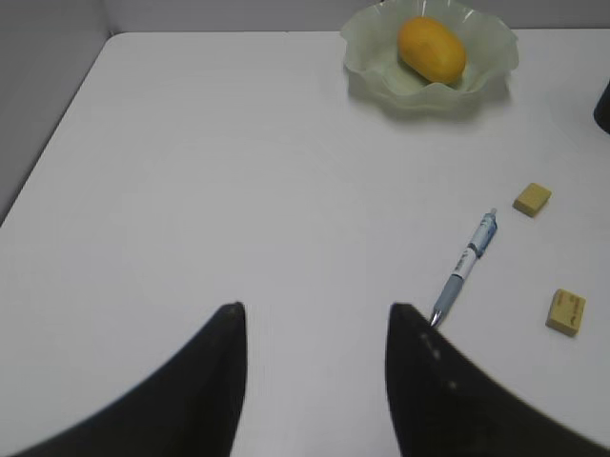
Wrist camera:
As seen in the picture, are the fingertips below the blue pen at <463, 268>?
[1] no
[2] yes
2
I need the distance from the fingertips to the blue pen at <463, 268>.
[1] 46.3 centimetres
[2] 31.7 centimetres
2
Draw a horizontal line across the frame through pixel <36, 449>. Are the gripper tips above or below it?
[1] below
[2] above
2
